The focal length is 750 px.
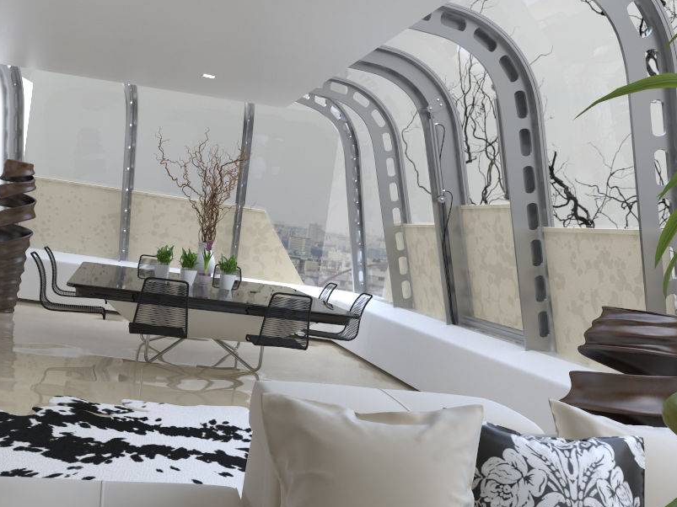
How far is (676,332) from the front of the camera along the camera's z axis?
3555mm

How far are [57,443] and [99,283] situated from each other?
7.37ft

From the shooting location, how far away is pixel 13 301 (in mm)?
9091

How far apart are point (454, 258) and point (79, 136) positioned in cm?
576

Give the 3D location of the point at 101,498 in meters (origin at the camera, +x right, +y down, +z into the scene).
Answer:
(-0.71, 0.74, 2.24)

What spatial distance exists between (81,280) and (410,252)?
396 centimetres

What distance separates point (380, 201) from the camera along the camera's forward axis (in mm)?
8871

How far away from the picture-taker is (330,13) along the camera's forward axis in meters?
5.15

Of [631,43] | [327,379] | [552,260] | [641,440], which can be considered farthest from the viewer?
[327,379]

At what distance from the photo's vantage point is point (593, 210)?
5412mm

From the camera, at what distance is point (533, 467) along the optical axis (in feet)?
6.33

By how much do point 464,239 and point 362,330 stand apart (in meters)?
2.29

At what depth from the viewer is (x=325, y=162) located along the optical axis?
1043 centimetres

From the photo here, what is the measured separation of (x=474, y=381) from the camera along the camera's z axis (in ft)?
20.5

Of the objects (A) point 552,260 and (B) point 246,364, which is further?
(B) point 246,364

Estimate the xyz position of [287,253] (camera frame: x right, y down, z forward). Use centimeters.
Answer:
(-73, 0, 1075)

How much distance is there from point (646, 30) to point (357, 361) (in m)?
5.49

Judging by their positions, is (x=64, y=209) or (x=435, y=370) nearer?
(x=435, y=370)

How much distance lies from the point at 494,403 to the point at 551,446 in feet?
2.28

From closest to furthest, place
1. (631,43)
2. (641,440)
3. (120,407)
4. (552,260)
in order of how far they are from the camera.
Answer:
(641,440), (631,43), (120,407), (552,260)

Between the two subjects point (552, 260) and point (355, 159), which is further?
point (355, 159)

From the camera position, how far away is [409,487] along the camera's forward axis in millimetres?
1762

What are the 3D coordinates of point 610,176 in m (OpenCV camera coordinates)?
(1.89, -0.54, 5.16)
